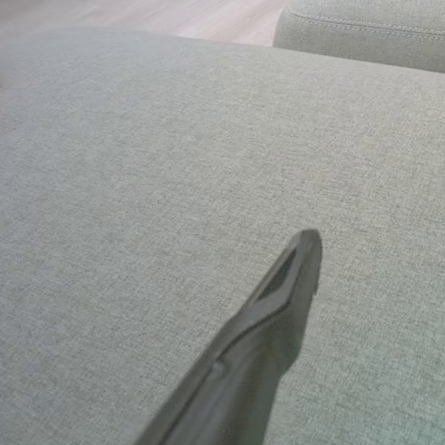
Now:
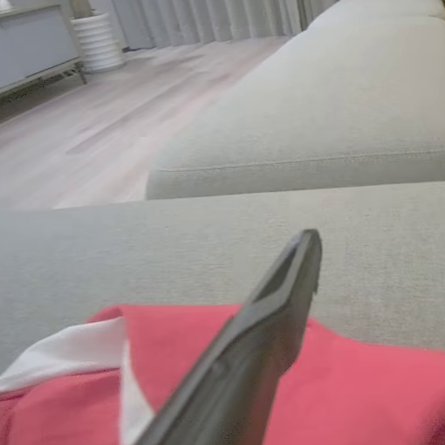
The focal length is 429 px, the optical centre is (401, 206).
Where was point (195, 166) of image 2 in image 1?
[333, 16]
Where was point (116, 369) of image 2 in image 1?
hidden
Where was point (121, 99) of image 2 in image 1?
out of view
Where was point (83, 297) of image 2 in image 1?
[201, 161]
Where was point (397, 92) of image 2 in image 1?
out of view
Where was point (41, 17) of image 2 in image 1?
out of view
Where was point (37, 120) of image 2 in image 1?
out of view
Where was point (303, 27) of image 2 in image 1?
out of view
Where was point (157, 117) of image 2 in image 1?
out of view
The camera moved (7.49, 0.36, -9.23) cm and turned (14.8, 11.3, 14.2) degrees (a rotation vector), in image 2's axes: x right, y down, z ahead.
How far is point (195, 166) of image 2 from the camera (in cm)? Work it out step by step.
Match in image 1: (333, 16)
Lens distortion: small
With the camera's turn undone = (333, 16) rotated by (-14.8, -11.3, -14.2) degrees = (219, 161)
Disparity in x = 219 - 195 = 24 px
Pixels from centre = 219 - 401 = -182 px
Depth = (focal length * move right - pixels from centre * move ahead) / disparity = (429 * 7.49 - (-182) * (-9.23)) / 24 = (3213.21 - 1679.86) / 24 = 1533.35 / 24 = 63.9 cm
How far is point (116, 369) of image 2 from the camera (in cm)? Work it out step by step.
Match in image 1: hidden, so can't triangulate
Depth by eye ≈ 19.2 cm
